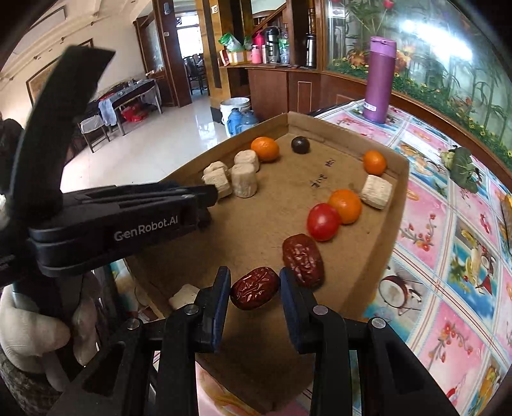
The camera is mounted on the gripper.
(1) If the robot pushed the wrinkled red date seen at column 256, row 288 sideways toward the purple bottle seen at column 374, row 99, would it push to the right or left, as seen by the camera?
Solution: right
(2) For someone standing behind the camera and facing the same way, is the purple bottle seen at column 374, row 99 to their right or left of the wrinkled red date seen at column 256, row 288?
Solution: right
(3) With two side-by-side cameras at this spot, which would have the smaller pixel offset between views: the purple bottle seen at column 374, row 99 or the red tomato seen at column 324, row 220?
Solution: the purple bottle
